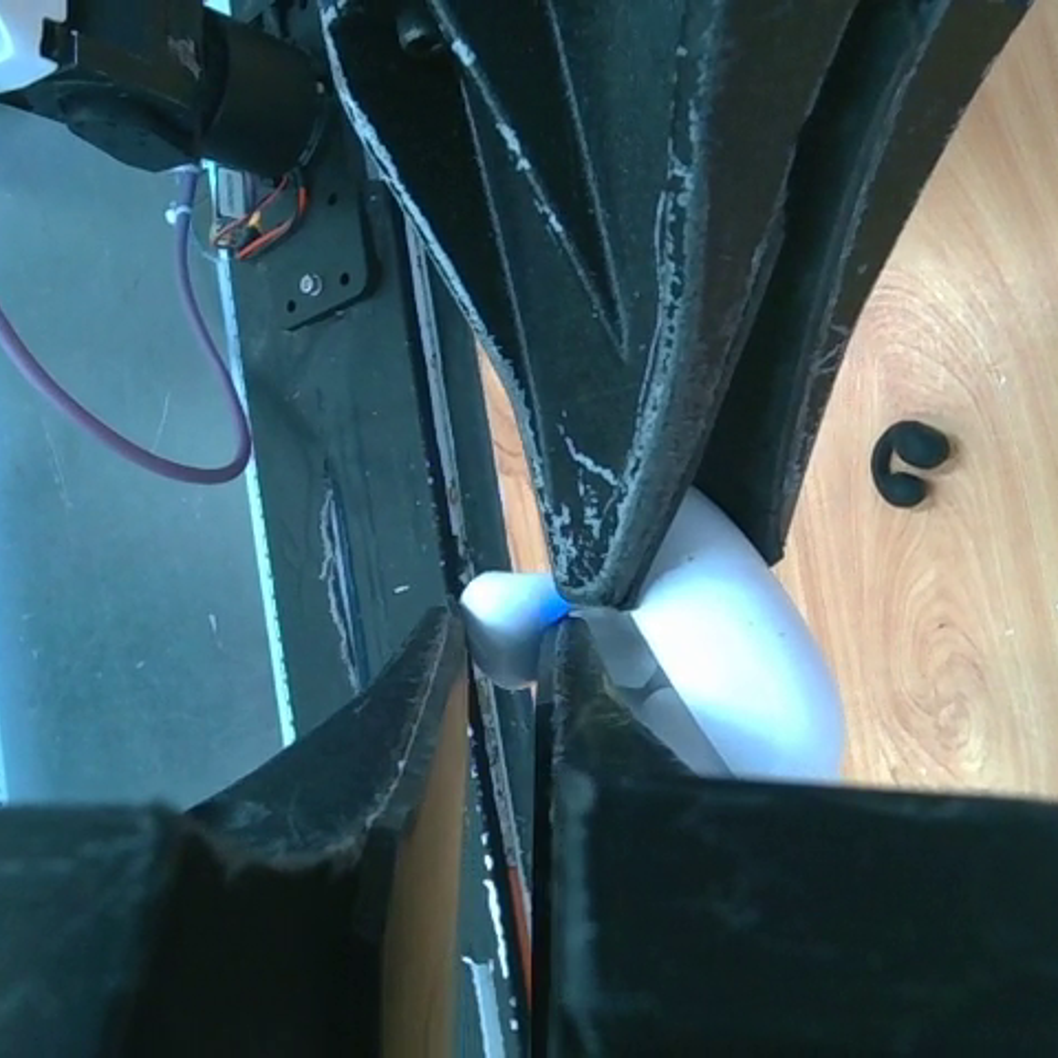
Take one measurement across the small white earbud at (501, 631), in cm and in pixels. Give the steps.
True size ≈ 1.6 cm
Edge pixels: (483, 670), (530, 573)
Apparent size = √((530 - 483)² + (670 - 573)²) = 108 px
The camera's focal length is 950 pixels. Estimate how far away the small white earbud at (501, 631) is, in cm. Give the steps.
Distance from the camera = focal length · true size / apparent size = 950 · 1.6 / 108 = 14.1 cm
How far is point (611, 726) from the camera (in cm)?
9.6
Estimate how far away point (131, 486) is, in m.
0.577
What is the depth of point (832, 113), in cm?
8.8
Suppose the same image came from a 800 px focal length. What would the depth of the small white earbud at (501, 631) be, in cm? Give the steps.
Distance from the camera = focal length · true size / apparent size = 800 · 1.6 / 108 = 11.9 cm
